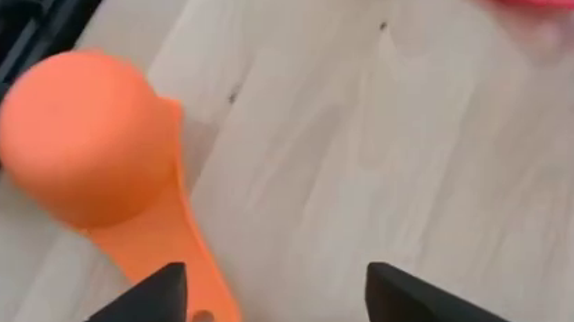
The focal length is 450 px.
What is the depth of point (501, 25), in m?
0.20
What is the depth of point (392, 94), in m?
0.19
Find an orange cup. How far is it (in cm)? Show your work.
Position in the image: (87, 145)
Opposite edges: (28, 72), (221, 274)
Size in the image = √((221 - 28)² + (274 - 72)²) = 279 px
Actual size ≈ 10.8 cm
Distance from the camera = focal length × actual size / size in the image = 450 × 10.8 / 279 = 17.4 cm
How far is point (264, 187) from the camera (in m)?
0.19
